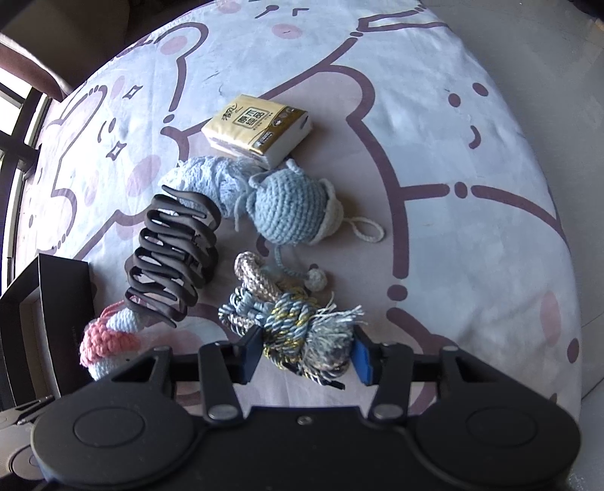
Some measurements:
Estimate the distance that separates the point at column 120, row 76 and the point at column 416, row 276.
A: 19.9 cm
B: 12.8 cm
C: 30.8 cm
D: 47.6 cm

D: 47.6 cm

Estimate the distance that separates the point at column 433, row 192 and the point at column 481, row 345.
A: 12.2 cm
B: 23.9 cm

A: 12.2 cm

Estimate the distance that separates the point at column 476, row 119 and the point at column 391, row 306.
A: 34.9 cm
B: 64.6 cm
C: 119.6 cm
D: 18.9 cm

D: 18.9 cm

